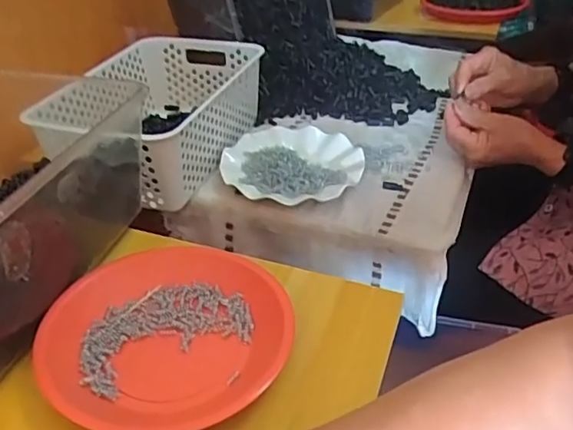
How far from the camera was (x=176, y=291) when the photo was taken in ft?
1.660

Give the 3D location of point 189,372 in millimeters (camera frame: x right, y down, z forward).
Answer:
(-76, 123, 441)

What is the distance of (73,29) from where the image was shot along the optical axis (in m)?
1.122

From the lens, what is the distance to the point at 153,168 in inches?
25.22

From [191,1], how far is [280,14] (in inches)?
7.49

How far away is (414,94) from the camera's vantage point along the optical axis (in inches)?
36.50

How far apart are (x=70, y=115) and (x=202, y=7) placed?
0.991ft

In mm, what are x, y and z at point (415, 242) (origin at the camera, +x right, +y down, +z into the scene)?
(142, 30, 620)

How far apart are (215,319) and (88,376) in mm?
110

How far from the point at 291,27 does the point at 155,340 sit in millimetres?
720

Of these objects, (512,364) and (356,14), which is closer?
(512,364)

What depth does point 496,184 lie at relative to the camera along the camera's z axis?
0.805 meters

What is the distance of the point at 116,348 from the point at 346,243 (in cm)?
29.8

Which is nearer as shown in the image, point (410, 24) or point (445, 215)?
point (445, 215)

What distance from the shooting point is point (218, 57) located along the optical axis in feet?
2.846

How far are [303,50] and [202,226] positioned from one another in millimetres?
405

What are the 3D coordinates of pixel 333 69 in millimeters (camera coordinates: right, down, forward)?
(79, -243, 944)

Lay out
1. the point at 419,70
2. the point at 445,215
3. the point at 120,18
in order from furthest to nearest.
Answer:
the point at 120,18, the point at 419,70, the point at 445,215

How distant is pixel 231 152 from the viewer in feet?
2.513

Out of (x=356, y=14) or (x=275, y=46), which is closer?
(x=275, y=46)

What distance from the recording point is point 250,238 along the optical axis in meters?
0.707

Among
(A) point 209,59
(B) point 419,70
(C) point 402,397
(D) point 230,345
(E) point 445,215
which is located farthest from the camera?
(B) point 419,70

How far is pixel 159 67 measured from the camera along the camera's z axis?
0.897 m
